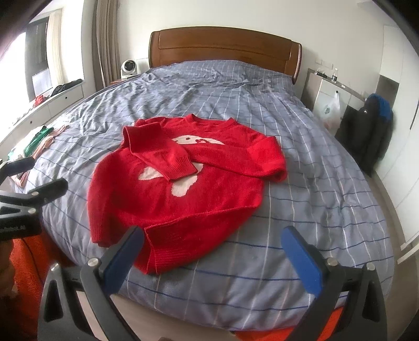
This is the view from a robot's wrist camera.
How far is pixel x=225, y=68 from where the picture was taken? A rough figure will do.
45 in.
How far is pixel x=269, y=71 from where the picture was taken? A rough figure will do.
48 in.
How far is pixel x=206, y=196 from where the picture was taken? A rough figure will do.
11 in.
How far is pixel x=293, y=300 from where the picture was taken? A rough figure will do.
7 in.
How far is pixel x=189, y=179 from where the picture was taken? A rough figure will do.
11 in.
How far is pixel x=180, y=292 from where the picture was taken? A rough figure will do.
7 in.
